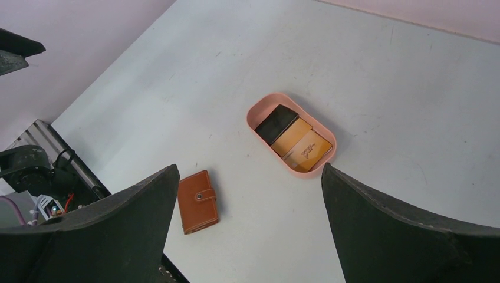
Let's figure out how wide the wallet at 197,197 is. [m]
0.075
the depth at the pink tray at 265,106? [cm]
54.3
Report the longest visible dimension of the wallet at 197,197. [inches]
4.2
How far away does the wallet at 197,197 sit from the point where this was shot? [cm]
48.2
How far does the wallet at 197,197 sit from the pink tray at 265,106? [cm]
23.2
